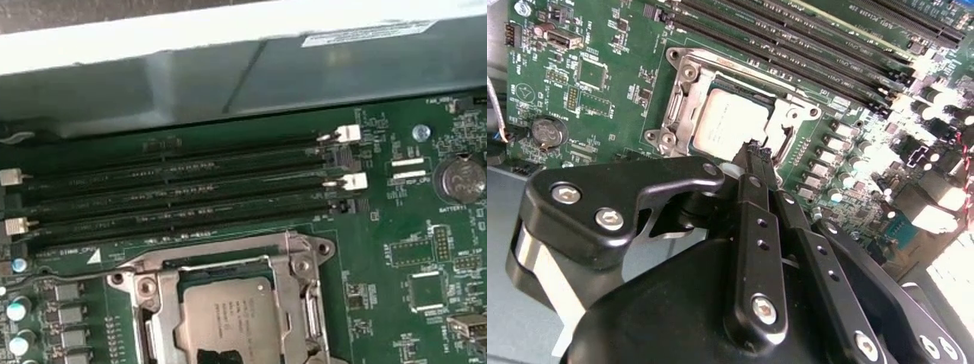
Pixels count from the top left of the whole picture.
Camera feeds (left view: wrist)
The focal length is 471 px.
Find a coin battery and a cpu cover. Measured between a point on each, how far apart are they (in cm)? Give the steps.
Coin battery: pixel (463, 179), depth ≈ 20.9 cm
Cpu cover: pixel (307, 277), depth ≈ 20.8 cm
Gap in the image plane ≈ 8.4 cm
Depth gap = 20.9 - 20.8 = 0.1 cm
Total distance = sqrt(gap in the image plane^2 + depth gap^2) = sqrt(8.4^2 + 0.1^2) = 8.4 cm
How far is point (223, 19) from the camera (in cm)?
6.4
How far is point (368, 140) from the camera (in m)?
0.214
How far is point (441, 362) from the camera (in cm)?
21.4
